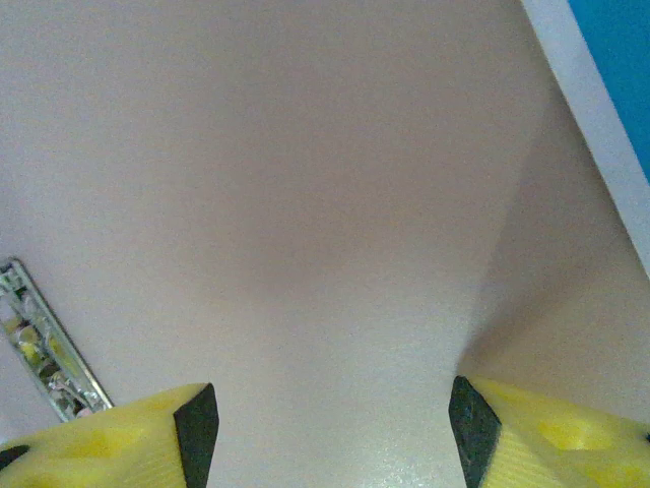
<question>Sorting the clip at (46, 346) and the white strip at (589, 113) by pixel row counted from the top, largest first, which ends up first in the list: the white strip at (589, 113) or the clip at (46, 346)?
(a) the clip (b) the white strip</question>
<answer>a</answer>
<question>In a top-to-bottom list of what's in the photo, would the clip at (46, 346) be placed ahead of the white strip at (589, 113)?
(a) no (b) yes</question>
<answer>a</answer>
<question>Shifting my gaze from the clip at (46, 346) to the white strip at (589, 113) in this shot, do my eyes move right or left?
(a) right (b) left</question>
<answer>a</answer>
<question>If the gripper's lateral error is its position minus the clip at (46, 346)'s, with rightward positive in the camera view, is that error positive or negative?
(a) negative (b) positive</question>
<answer>b</answer>
